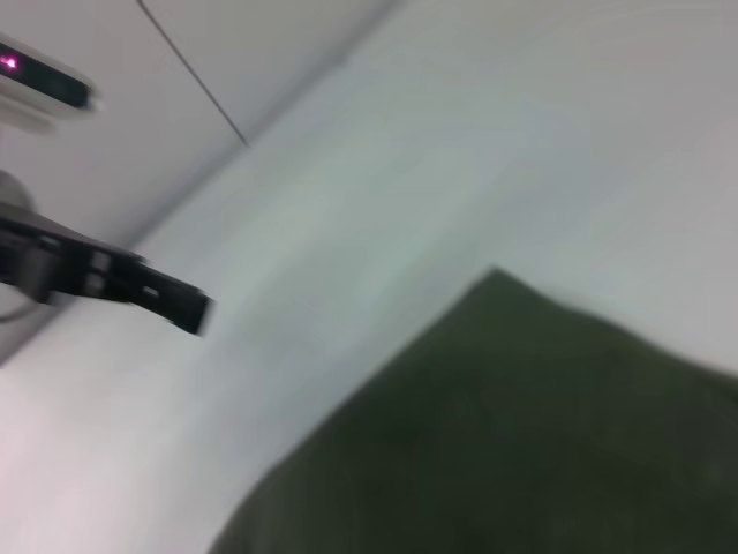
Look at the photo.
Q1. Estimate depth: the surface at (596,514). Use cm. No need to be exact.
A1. roughly 29 centimeters

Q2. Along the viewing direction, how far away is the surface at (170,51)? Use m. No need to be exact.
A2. roughly 0.82 meters

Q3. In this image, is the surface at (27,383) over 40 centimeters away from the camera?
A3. yes

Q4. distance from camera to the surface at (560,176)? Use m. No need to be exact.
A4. roughly 0.47 meters

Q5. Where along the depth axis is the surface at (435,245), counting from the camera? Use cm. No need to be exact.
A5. roughly 49 centimeters

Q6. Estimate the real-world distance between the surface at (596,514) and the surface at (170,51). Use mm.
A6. roughly 724 millimeters

